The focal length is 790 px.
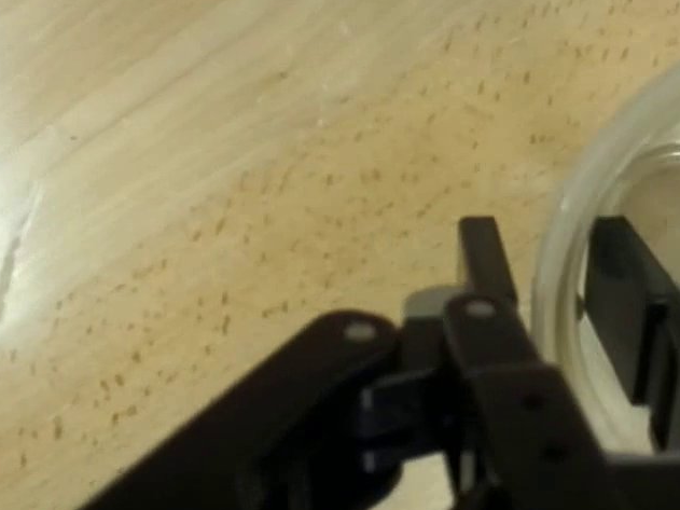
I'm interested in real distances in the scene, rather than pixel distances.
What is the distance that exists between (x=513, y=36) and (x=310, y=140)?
2.62 inches

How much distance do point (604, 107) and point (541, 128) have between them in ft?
0.064

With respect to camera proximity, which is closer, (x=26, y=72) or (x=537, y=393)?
(x=537, y=393)

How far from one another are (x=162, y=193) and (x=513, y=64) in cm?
11.0

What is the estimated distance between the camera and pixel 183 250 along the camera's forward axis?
243 millimetres

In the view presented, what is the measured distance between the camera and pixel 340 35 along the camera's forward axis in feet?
0.750

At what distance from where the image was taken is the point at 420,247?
0.237 meters

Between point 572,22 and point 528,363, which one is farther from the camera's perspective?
point 572,22

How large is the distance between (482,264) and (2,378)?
0.175 metres

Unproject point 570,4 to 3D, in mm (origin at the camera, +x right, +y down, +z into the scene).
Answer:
(67, -72, 222)

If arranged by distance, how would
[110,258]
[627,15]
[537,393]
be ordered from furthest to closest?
[110,258] → [627,15] → [537,393]

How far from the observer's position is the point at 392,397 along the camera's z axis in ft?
0.373

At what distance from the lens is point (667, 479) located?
0.086m

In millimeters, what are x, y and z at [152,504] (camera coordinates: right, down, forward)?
(-19, 26, 86)

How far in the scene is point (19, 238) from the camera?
0.808 ft

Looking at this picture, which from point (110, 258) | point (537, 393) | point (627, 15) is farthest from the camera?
point (110, 258)

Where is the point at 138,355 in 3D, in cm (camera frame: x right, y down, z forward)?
(-6.1, 3.0, 25.0)

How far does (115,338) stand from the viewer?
249 mm

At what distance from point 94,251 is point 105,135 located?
35 mm

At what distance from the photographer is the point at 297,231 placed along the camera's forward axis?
9.43 inches

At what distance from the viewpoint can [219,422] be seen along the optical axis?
9.9 cm

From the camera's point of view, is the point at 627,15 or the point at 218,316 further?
the point at 218,316

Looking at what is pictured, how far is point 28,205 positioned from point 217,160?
57 mm
